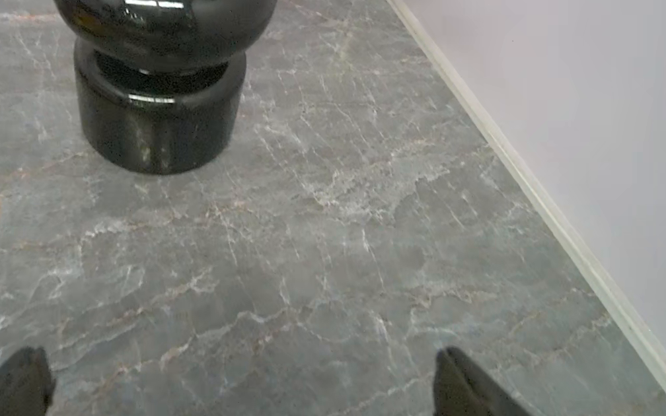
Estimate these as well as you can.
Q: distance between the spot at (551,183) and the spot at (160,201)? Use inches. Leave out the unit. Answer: 10.3
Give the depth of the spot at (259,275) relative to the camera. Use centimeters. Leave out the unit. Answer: 21.6
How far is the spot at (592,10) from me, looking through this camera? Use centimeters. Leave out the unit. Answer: 31.0
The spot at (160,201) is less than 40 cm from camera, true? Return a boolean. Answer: True
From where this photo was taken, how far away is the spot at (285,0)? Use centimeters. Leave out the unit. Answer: 36.4
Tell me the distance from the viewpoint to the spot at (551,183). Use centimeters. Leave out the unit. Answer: 34.2
